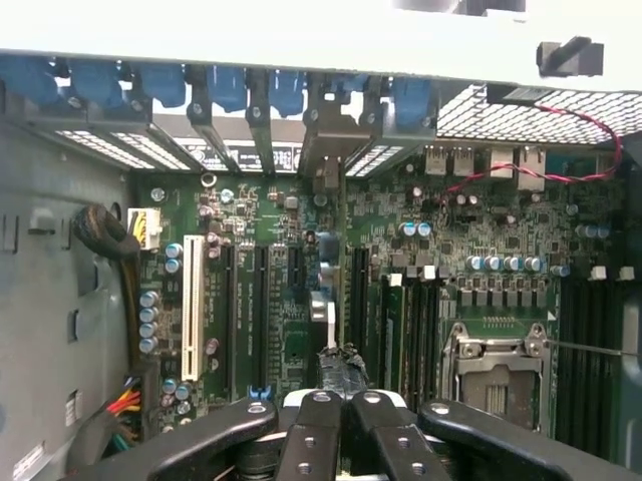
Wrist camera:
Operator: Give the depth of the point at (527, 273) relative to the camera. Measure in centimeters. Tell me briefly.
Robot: Looking through the camera, the point at (527, 273) is about 26.3 centimeters away.
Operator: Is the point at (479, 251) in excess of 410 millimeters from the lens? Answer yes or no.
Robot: No
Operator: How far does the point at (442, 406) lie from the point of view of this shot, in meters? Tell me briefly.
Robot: The point at (442, 406) lies at roughly 0.105 meters from the camera.
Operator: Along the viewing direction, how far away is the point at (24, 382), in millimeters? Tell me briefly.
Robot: Along the camera's viewing axis, the point at (24, 382) is 149 millimeters out.
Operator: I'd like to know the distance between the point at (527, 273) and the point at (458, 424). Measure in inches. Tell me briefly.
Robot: The real-world distance between the point at (527, 273) and the point at (458, 424) is approximately 7.8 inches.
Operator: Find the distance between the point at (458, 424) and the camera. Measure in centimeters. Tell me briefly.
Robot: Along the camera's viewing axis, the point at (458, 424) is 9.5 centimeters out.
